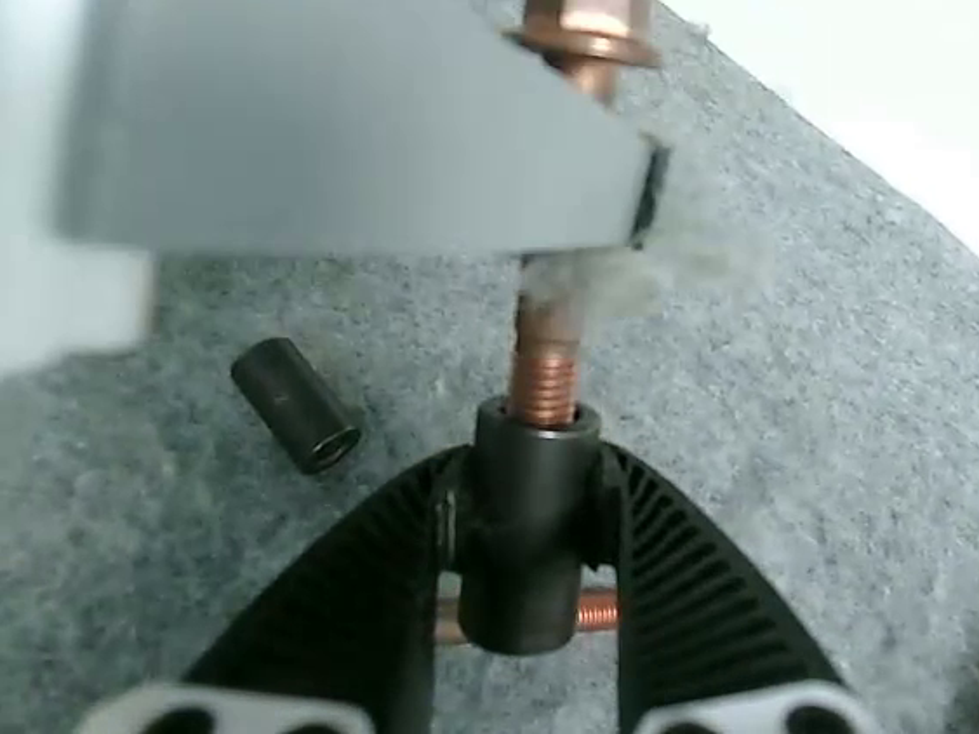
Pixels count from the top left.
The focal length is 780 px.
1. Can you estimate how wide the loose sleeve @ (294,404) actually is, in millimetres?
Around 18 mm
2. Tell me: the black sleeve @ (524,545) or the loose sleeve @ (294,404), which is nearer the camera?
The black sleeve
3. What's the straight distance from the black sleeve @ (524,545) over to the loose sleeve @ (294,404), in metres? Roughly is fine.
Around 0.11 m
